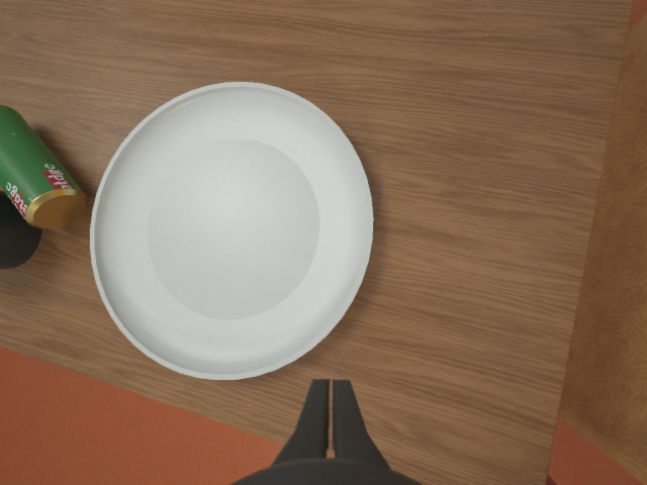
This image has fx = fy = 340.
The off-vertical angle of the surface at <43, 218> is 0 degrees.
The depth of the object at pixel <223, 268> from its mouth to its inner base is 0.7 inches.
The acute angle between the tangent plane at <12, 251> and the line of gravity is 2 degrees.
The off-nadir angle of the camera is 12 degrees.
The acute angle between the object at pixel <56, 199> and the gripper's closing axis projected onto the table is 46 degrees.
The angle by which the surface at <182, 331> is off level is 12 degrees.
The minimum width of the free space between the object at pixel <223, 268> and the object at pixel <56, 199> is 0.6 inches.
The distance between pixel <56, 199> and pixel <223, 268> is 6.6 inches.
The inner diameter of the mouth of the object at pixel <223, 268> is 10.3 inches.
